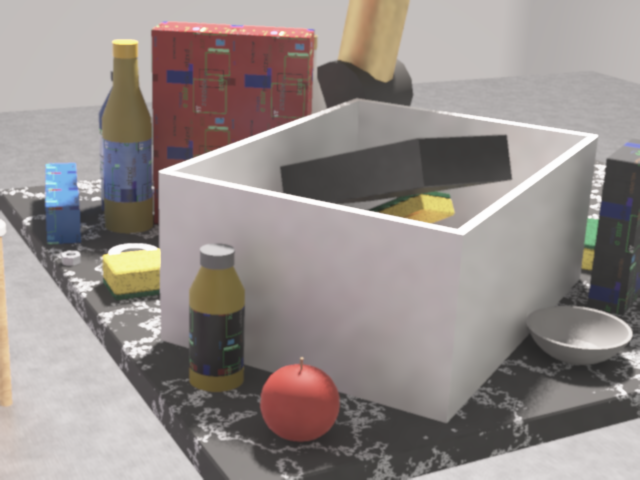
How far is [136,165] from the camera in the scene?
4.306 ft

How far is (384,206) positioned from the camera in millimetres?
1196

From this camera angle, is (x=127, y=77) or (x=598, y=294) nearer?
(x=598, y=294)

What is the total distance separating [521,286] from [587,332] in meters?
0.098

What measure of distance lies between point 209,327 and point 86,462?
5.168 feet

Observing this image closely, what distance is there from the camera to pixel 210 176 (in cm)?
105.9

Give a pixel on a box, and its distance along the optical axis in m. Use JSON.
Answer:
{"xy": [62, 204], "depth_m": 1.283}

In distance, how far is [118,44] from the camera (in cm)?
127.5

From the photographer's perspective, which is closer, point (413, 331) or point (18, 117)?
point (413, 331)

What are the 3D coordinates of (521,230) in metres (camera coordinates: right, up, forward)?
(0.187, 0.009, 1.003)

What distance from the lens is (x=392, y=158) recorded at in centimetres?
101.6

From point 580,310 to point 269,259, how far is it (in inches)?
13.29

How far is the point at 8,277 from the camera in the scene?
3.390 m

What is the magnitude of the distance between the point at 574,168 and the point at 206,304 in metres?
0.435

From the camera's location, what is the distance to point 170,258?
101.7 centimetres

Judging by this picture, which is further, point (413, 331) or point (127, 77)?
point (127, 77)

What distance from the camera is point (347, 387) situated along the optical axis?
959mm

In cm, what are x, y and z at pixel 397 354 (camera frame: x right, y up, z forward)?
(6.6, -9.8, 92.4)
